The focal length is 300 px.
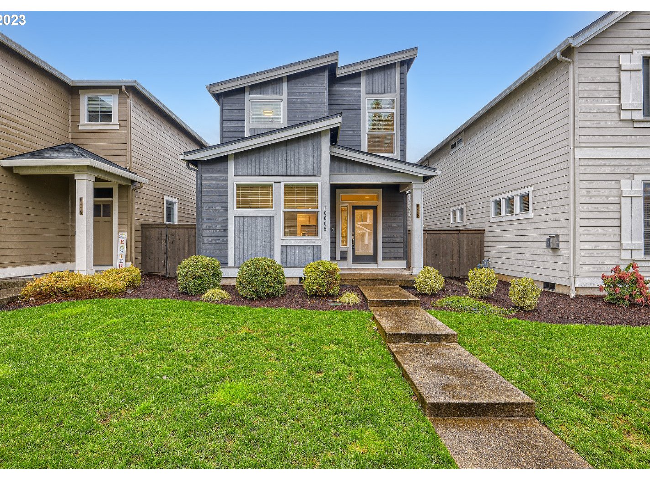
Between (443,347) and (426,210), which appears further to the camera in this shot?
(426,210)

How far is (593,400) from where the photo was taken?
284 cm

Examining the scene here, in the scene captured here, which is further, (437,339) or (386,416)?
(437,339)

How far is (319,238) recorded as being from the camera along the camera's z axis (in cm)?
769

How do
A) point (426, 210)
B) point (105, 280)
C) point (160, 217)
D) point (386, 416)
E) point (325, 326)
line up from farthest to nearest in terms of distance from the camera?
point (426, 210) → point (160, 217) → point (105, 280) → point (325, 326) → point (386, 416)

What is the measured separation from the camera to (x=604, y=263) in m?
6.87

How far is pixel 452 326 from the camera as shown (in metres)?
4.78

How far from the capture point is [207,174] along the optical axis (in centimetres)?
767

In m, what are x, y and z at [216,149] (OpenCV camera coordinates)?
(-2.71, -2.34, 7.42)

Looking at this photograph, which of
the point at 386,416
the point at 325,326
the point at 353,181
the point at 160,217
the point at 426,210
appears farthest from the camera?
the point at 426,210

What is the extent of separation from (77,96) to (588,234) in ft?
46.7

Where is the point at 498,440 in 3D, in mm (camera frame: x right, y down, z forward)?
(1300, 1466, 2298)

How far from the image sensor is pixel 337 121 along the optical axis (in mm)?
7363

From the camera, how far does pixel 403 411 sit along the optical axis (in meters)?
2.60

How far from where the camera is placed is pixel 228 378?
10.3 feet

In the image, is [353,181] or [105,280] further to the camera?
[353,181]

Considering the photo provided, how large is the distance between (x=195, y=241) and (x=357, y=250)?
5.08m

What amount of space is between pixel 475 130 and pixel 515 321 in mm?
8678

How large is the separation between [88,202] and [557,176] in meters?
11.6

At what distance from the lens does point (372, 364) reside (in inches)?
137

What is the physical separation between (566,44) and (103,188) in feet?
41.4

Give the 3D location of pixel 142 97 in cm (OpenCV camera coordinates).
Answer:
(-585, -470, 950)

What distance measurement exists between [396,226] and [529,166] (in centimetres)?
391
